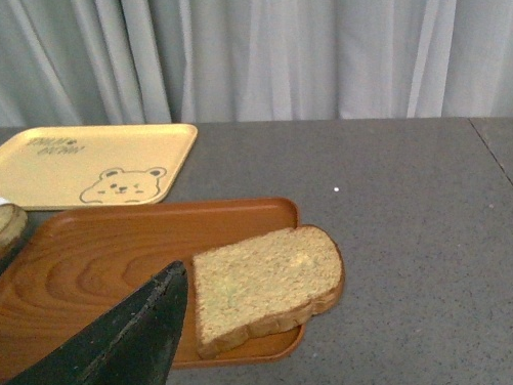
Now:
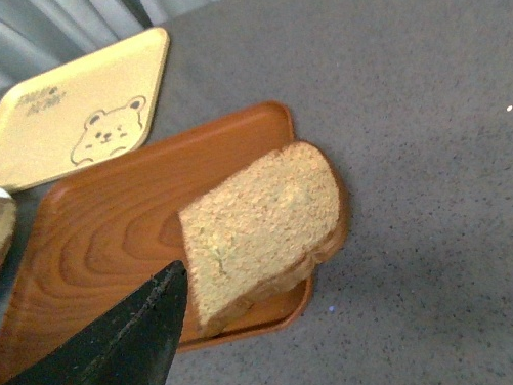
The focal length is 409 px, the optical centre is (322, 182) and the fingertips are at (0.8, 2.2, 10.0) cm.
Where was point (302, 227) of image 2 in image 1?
[309, 282]
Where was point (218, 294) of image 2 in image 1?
[224, 321]
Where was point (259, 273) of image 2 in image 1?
[266, 310]
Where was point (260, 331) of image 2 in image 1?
[250, 363]
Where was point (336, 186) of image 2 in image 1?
[339, 259]
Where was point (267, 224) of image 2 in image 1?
[278, 276]
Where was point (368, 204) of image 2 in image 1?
[352, 285]
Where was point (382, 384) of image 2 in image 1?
out of view
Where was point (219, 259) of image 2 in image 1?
[229, 295]
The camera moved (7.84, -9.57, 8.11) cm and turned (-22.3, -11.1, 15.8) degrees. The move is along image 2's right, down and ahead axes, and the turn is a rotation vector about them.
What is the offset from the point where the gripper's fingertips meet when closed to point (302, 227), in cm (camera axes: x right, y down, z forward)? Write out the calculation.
In image 1: (309, 282)
Lens distortion: small
Without the rotation = (309, 282) rotated by (22.3, 11.1, -15.8) degrees = (394, 111)
Parallax in y = 111 − 227 = -116 px
Pixels from centre = 111 − 182 = -71 px
Depth = (focal length × move down − pixels from centre × move ahead) / parallax = (409 × (-9.57) − (-71) × 8.11) / (-116) = (-3914.13 − (-575.81)) / (-116) = -3338.32 / (-116) = 28.8 cm
Right of the camera = (x − centre x) × depth / focal length = (302 − 322) × 28.8 / 409 = -1.4 cm
Down from the camera = (y − centre y) × depth / focal length = (227 − 182) × 28.8 / 409 = 3.2 cm
From the fingertips = (right, down, depth) − fingertips = (-1.4, 3.2, 28.8) − (0.8, 2.2, 10.0) = (-2.2, 1.0, 18.8) cm
Between the fingers? no
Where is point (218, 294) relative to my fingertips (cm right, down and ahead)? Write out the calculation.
In image 1: (224, 321)
Lens distortion: small
Without the rotation = (224, 321) rotated by (22.3, 11.1, -15.8) degrees = (325, 166)
Parallax in y = 166 − 294 = -128 px
Pixels from centre = 166 − 182 = -16 px
Depth = (focal length × move down − pixels from centre × move ahead) / parallax = (409 × (-9.57) − (-16) × 8.11) / (-128) = (-3914.13 − (-129.76)) / (-128) = -3784.37 / (-128) = 29.6 cm
Right of the camera = (x − centre x) × depth / focal length = (218 − 322) × 29.6 / 409 = -7.5 cm
Down from the camera = (y − centre y) × depth / focal length = (294 − 182) × 29.6 / 409 = 8.1 cm
From the fingertips = (right, down, depth) − fingertips = (-7.5, 8.1, 29.6) − (0.8, 2.2, 10.0) = (-8.3, 5.9, 19.6) cm
Between the fingers? no
